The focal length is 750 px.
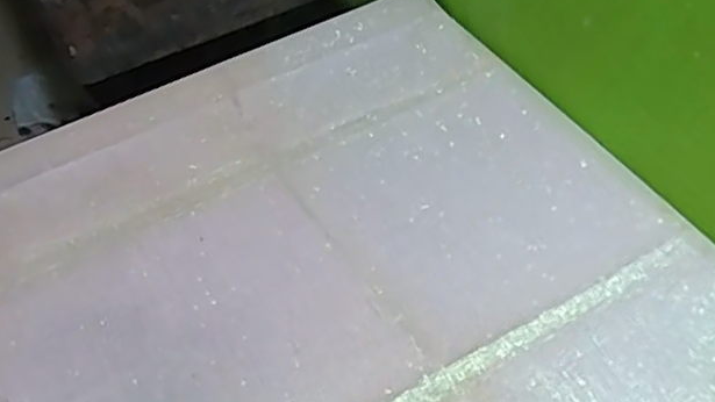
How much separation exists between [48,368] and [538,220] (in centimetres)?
45.5

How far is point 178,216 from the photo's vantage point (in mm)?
723

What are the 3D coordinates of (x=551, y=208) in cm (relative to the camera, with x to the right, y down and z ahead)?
(17.9, 0.6, 73.1)

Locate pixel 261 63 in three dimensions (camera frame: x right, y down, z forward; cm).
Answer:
(-11.0, -15.7, 83.9)

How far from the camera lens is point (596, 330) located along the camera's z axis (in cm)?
64.4

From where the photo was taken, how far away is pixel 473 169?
75.6cm

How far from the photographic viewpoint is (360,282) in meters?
0.678

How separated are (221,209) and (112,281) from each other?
126mm

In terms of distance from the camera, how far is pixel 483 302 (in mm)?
663

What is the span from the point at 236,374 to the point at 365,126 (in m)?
0.303

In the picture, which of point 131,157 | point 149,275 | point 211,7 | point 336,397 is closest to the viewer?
point 336,397

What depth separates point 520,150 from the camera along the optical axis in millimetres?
767

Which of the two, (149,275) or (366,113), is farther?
(366,113)

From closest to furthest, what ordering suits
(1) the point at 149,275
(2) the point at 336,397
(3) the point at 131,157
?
(2) the point at 336,397
(1) the point at 149,275
(3) the point at 131,157

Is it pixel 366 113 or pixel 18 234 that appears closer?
pixel 18 234

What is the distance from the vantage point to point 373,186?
0.743 metres

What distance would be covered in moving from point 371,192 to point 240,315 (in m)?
0.181

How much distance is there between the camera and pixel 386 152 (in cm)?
76.7

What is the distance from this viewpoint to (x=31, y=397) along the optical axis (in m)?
0.590

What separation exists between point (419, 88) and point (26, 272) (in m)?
0.444

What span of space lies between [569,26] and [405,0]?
0.788 feet

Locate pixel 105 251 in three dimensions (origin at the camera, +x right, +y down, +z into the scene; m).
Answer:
(-0.240, 0.049, 0.693)

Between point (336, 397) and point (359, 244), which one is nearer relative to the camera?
point (336, 397)
